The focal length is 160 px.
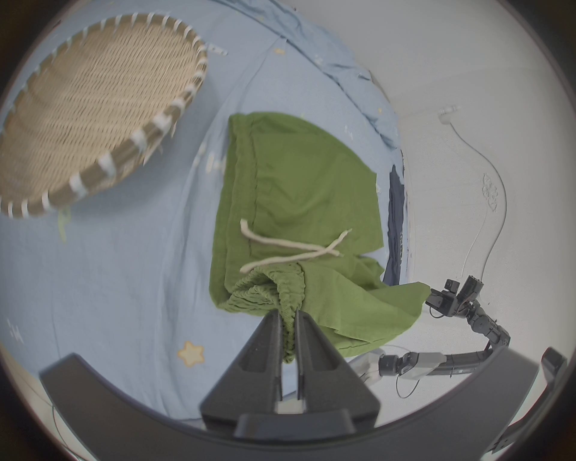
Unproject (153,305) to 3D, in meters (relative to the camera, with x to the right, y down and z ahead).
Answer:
(-0.146, 0.081, 0.126)

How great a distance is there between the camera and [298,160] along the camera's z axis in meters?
0.25

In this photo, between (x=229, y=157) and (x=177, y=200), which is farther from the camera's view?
(x=229, y=157)

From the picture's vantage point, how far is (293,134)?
0.25 m

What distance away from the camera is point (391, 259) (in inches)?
22.06

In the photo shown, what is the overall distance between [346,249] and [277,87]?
0.37 metres

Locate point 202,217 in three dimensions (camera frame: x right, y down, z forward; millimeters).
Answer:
(-100, -16, 167)

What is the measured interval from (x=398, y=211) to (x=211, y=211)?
0.79 m

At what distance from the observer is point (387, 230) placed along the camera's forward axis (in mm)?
558

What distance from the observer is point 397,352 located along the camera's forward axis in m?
0.69

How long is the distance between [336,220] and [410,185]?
974 millimetres

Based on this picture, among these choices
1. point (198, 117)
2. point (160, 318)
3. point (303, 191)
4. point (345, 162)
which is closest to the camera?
point (160, 318)

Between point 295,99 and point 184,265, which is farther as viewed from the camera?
point 295,99

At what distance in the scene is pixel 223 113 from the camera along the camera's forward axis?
7.20 inches

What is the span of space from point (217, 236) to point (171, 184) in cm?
8.0

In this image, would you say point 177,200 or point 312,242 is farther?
point 312,242

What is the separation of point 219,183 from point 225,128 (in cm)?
8.6

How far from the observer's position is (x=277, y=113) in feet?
0.71

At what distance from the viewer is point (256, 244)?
19.3 cm

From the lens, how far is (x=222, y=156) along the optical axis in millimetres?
184

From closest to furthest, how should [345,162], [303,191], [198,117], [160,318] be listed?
[160,318], [198,117], [303,191], [345,162]

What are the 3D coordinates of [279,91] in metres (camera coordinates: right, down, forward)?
(-0.017, -0.285, 0.252)

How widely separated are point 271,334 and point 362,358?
22.81 inches
